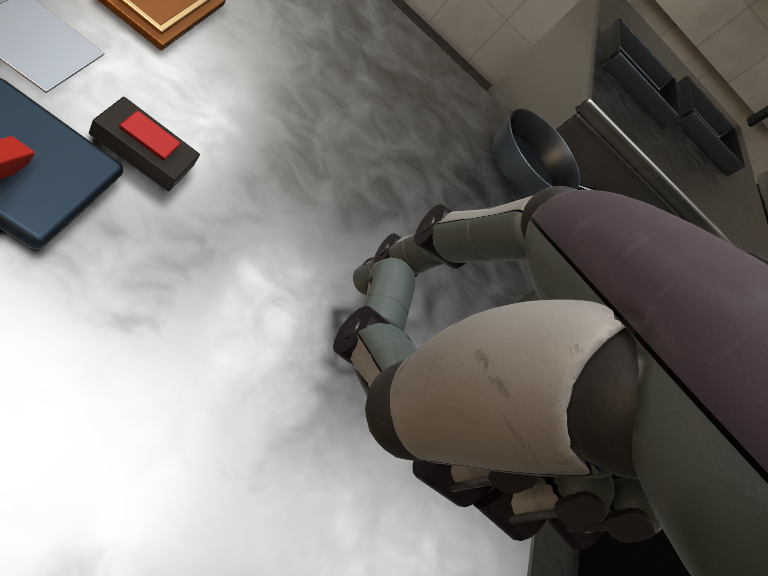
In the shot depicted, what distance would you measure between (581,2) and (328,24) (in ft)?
5.42

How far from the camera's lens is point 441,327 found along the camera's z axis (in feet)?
2.34

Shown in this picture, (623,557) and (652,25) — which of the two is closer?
(623,557)

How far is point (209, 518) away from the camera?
17.75 inches

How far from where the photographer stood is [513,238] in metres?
0.14

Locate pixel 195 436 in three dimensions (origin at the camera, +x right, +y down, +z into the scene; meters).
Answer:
(-0.159, 0.125, 0.473)

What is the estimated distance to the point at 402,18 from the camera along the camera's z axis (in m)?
1.01

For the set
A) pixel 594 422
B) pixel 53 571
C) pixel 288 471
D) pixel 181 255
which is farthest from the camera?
pixel 181 255

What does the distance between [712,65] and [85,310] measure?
309.9cm

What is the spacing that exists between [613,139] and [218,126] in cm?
115.6

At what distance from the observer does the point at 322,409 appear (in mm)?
557

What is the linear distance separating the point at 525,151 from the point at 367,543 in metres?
0.78

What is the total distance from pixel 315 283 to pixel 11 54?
0.36 metres

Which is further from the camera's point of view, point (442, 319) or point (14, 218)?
point (442, 319)

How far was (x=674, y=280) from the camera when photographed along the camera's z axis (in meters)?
0.08

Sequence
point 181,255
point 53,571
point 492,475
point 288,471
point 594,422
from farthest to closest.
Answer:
point 181,255 → point 288,471 → point 53,571 → point 492,475 → point 594,422

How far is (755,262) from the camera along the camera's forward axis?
0.08 m

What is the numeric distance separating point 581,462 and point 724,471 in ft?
0.09

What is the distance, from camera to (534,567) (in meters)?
1.79

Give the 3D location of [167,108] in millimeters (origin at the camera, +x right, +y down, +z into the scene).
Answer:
(-235, -195, 609)

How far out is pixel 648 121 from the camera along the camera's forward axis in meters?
1.61

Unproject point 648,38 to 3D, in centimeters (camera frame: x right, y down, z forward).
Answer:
(97.4, -91.8, 206.3)
